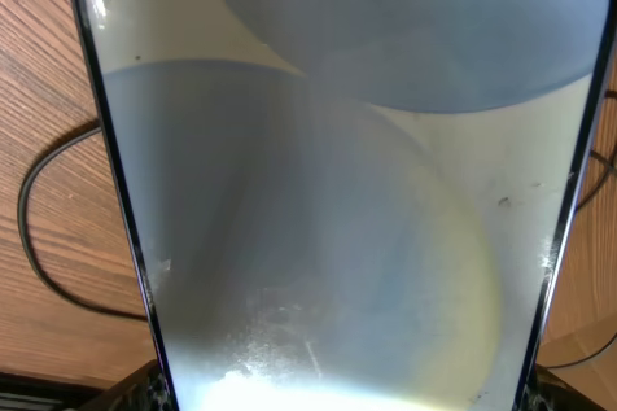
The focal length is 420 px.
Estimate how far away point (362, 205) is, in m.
0.071
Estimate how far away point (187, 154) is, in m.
0.069
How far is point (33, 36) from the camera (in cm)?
20.0
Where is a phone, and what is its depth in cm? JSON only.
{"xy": [348, 136], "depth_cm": 6.6}
